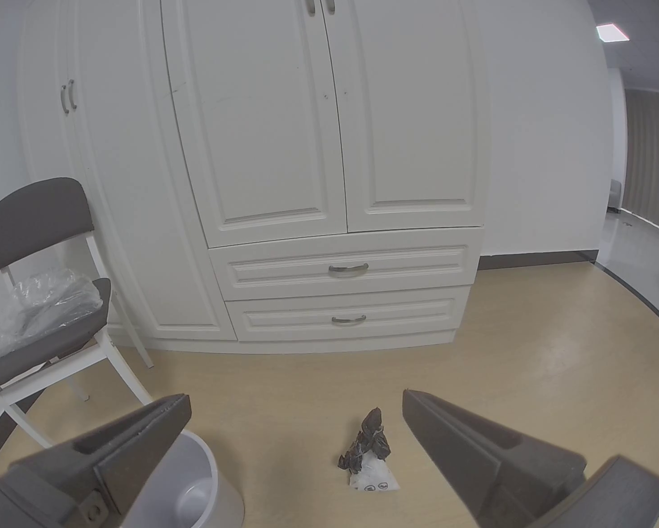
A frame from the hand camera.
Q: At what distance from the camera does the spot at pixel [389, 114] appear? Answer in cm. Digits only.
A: 49.8
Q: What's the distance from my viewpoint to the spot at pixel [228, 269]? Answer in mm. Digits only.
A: 647
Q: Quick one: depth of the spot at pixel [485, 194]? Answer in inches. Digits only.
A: 22.9
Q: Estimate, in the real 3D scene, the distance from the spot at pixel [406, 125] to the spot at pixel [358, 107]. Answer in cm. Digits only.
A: 12.0
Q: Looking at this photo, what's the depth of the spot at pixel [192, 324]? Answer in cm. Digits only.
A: 74.1
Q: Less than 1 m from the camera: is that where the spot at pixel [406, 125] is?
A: yes
